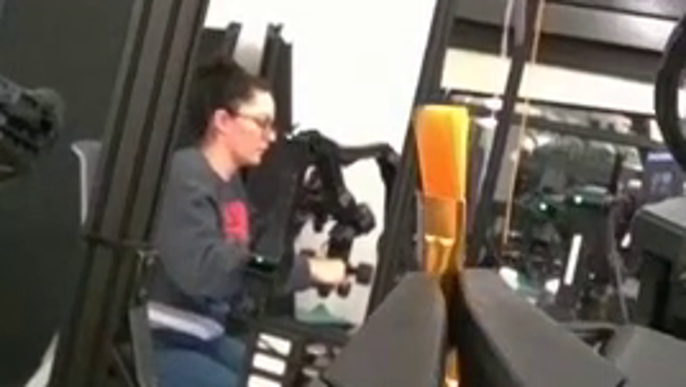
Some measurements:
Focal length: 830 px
Depth of the thin brush @ [444, 208] from the viewer?
[A] 0.11 meters
[B] 0.06 meters
A

Which is the more distant of pixel [3, 149] and pixel [590, 29]?
[A] pixel [3, 149]
[B] pixel [590, 29]
B

Range to pixel [154, 11]?
[A] 0.35 meters
[B] 0.51 meters
B

Which is further off, pixel [321, 32] or pixel [60, 360]?
[A] pixel [60, 360]
[B] pixel [321, 32]
B

Does pixel [19, 349] appear closer to the camera than pixel [561, 172] in this picture?
[A] Yes
[B] No
A

What's the spatial distance between the thin brush @ [444, 208] and pixel [19, 349]?
[A] 3.27 meters
[B] 17.36 meters
[C] 9.95 meters
[D] 5.70 meters
A

